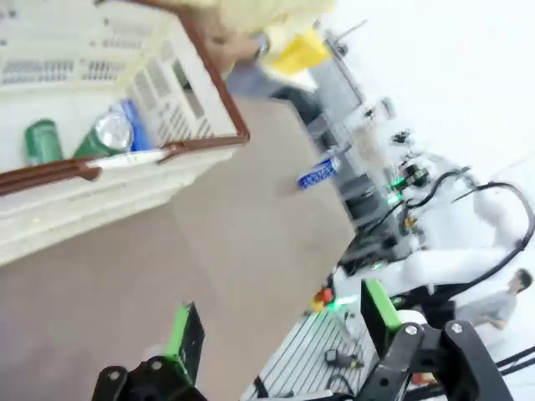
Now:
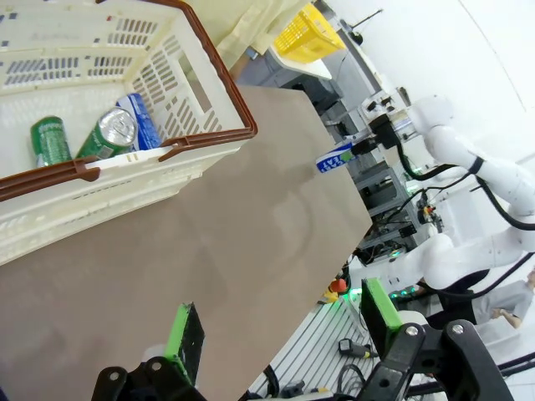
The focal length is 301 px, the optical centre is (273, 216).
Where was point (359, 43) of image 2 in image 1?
[343, 54]
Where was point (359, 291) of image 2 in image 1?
[345, 300]
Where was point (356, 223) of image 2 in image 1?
[342, 232]
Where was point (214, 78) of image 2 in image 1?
[208, 84]
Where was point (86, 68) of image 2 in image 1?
[81, 73]
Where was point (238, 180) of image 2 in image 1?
[227, 189]
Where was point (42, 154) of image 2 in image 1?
[36, 156]
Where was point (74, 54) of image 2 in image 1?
[70, 57]
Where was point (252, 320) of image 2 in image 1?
[242, 328]
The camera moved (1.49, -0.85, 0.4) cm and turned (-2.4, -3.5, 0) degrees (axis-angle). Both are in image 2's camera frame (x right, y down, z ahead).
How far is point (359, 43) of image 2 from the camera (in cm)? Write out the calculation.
Same point in image 1: (343, 54)
Lens distortion: too large to triangulate
Estimated depth ~ 374.7 cm
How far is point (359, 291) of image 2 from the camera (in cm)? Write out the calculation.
Same point in image 1: (345, 300)
Lens distortion: small
Without the rotation = (345, 300) rotated by (2.4, 3.5, 0) degrees = (364, 288)
Disparity in x = 364 - 359 = 5 px, too small to triangulate
Estimated depth ~ 102.9 cm
